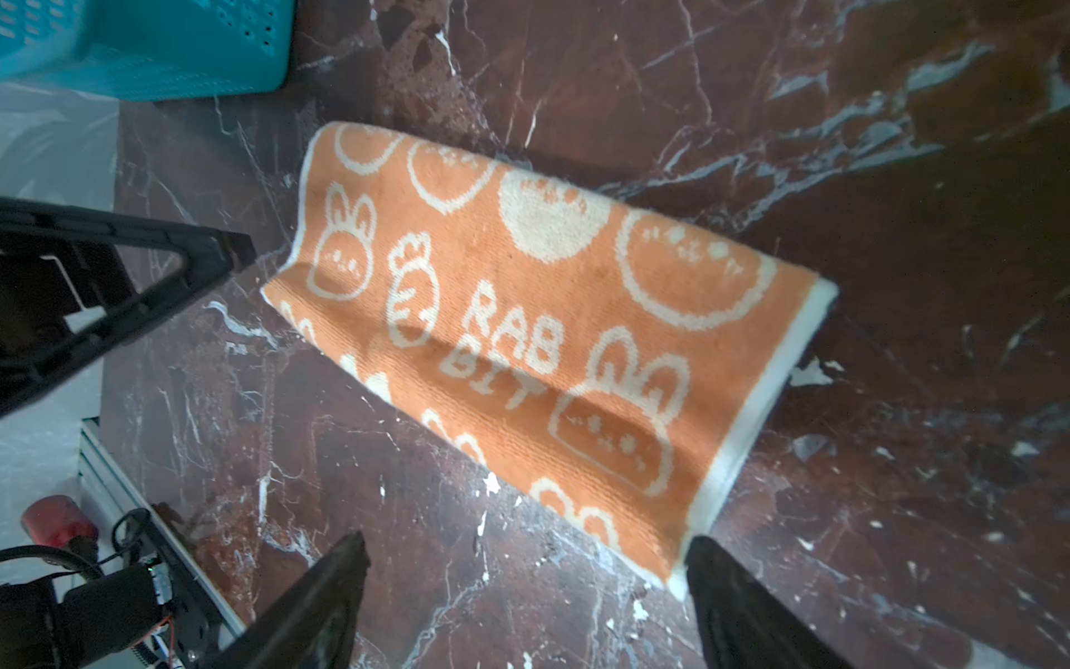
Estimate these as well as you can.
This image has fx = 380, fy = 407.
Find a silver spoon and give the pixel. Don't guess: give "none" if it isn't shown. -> none
